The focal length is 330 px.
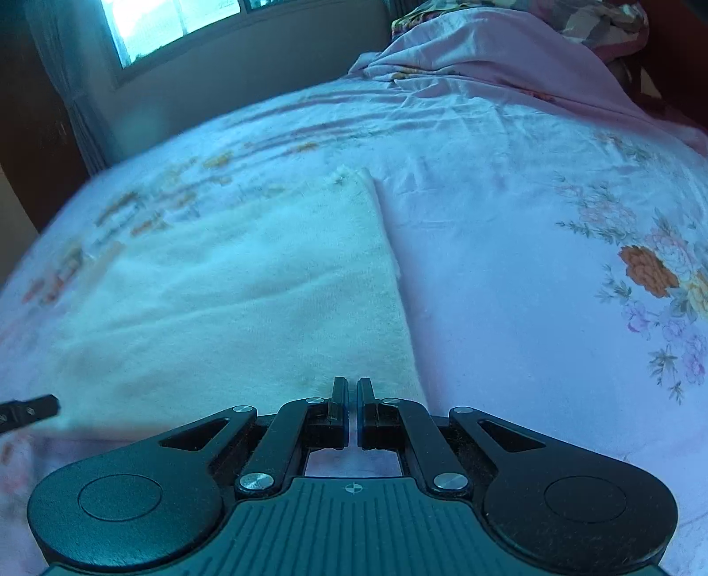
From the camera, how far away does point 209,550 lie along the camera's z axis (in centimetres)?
3.7

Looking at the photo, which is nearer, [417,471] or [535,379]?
[417,471]

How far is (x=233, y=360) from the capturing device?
0.212 metres

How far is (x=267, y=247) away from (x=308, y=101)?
60.3 cm

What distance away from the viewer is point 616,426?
5.13 inches

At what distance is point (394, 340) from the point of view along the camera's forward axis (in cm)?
19.8

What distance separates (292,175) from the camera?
0.404 m

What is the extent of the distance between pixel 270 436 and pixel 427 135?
1.502 feet

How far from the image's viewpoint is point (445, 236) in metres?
0.262

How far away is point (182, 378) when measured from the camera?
0.692 feet

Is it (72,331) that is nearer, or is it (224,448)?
(224,448)

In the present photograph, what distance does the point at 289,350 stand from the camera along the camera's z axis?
21.0 centimetres

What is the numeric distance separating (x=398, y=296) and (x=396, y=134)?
0.331 m

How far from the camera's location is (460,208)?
0.287 meters

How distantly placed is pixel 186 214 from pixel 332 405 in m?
0.416

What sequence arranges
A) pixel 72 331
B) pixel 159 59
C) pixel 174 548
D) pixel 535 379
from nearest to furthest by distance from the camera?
1. pixel 174 548
2. pixel 535 379
3. pixel 72 331
4. pixel 159 59

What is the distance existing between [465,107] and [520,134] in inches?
5.95

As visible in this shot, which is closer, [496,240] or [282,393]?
[282,393]

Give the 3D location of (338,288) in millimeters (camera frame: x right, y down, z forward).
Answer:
(-10, -12, 231)

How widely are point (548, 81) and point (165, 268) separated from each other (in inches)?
28.79

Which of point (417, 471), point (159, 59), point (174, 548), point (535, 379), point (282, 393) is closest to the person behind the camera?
point (174, 548)

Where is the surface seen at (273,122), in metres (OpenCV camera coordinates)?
(-0.181, -0.420, 0.661)

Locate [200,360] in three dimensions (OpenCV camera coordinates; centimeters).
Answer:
(-10.9, 3.9, 21.7)
